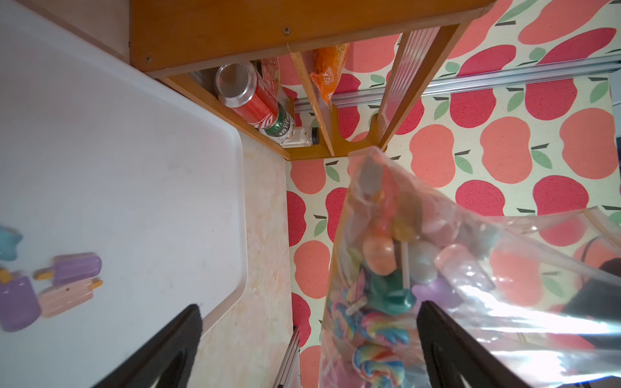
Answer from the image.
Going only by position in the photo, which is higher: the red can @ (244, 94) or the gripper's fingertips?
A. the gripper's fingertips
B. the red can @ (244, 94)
B
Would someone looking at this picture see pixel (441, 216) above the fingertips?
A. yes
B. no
A
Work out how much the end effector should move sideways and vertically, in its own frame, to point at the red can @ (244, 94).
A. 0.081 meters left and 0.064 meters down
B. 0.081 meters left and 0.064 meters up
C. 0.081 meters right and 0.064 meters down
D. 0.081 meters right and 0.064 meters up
B
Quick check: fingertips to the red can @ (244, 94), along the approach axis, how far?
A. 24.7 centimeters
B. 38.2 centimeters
A
